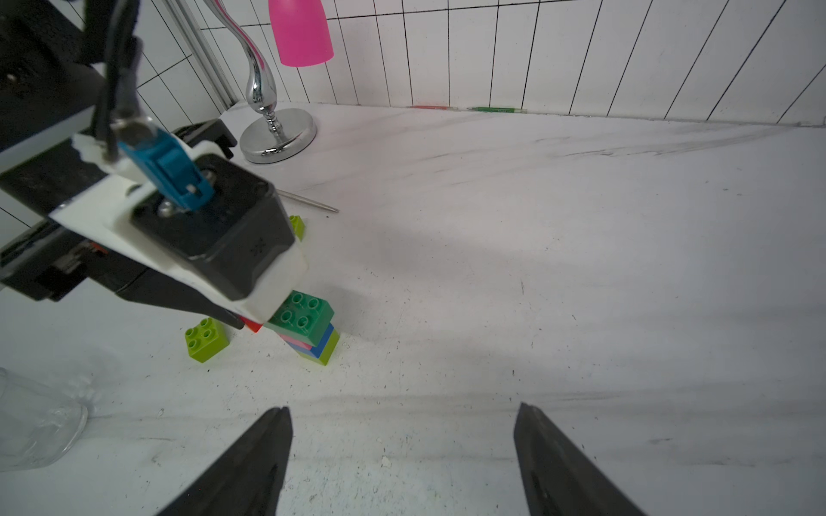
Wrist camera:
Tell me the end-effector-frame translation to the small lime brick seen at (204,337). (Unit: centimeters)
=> left by 20.7 centimeters, down by 11.5 centimeters, forward by 17.0 centimeters
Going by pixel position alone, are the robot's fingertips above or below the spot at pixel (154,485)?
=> above
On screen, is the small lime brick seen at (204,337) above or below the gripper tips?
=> above
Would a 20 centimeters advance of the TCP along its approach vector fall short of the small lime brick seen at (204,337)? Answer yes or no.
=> no
